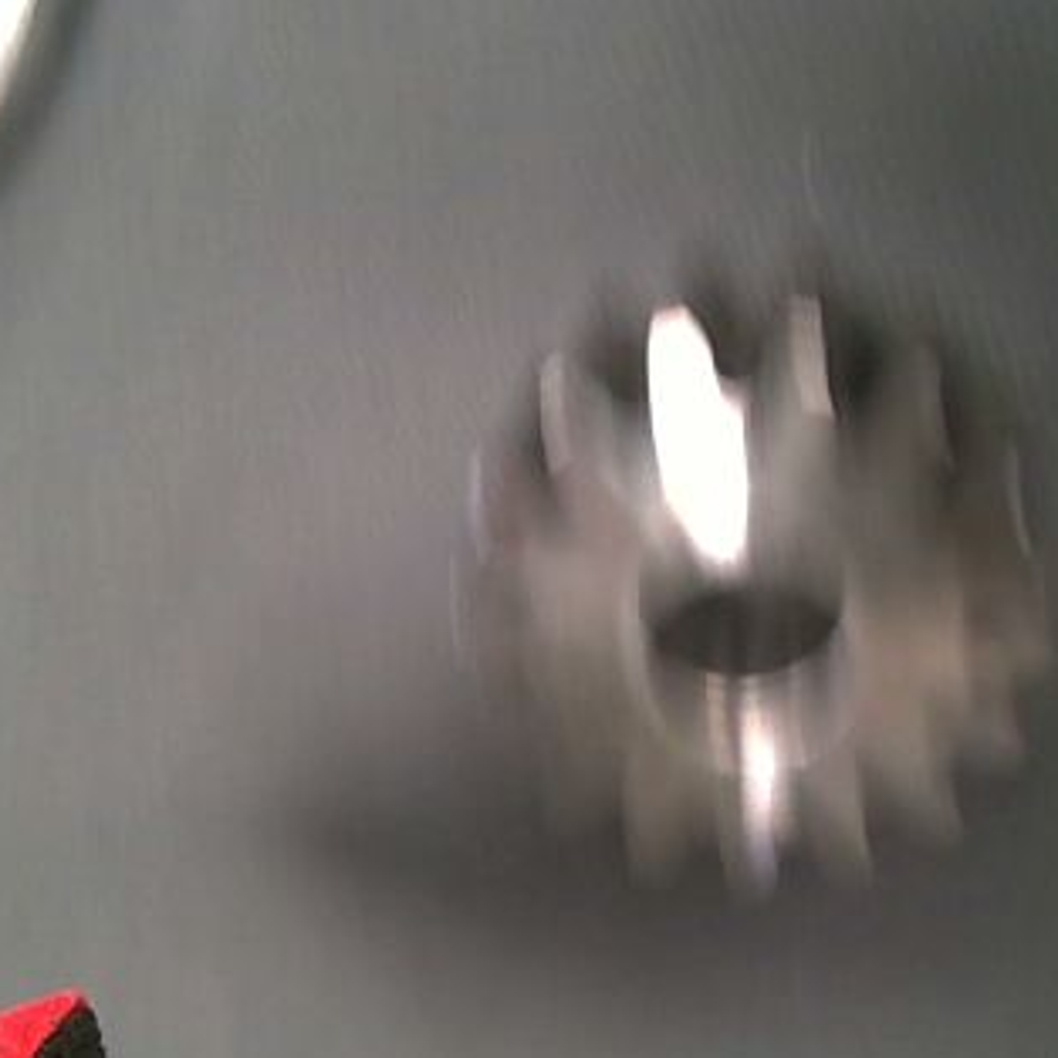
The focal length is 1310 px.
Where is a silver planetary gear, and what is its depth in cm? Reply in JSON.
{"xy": [758, 596], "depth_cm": 11.7}
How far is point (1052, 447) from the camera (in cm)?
11.0
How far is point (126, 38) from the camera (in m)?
0.099
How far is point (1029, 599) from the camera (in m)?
0.117
